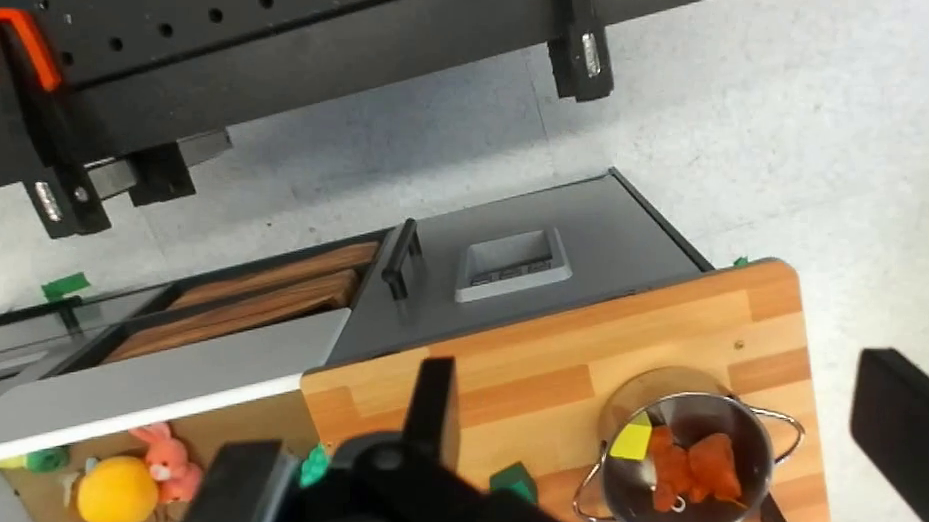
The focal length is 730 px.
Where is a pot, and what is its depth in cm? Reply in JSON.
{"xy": [688, 404], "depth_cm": 54.1}
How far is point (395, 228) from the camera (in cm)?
105.7
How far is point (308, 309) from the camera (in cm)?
79.1
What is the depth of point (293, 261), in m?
1.04
